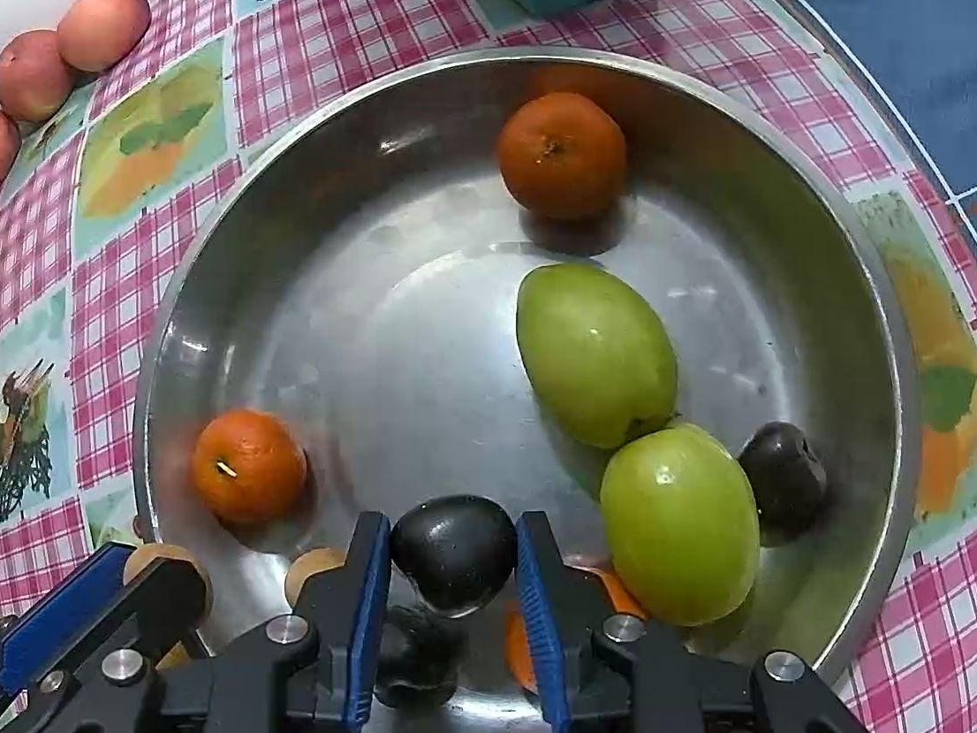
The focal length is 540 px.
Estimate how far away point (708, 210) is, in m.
0.149
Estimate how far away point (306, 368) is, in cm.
18.4
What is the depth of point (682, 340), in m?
0.151
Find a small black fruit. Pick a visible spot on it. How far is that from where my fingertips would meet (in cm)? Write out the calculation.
Where the fingertips would meet: pixel (451, 538), depth ≈ 12.9 cm
Small black fruit: pixel (453, 553), depth ≈ 11.3 cm
Ahead = object depth − fingertip depth = 11.3 − 12.9 = -1.6 cm
Right of the fingertips ≈ 0.0 cm
Down from the fingertips ≈ -0.1 cm
Straight-line distance = √(ahead² + right² + down²) = √((-1.6)² + 0.0² + (-0.1)²) = 1.6 cm
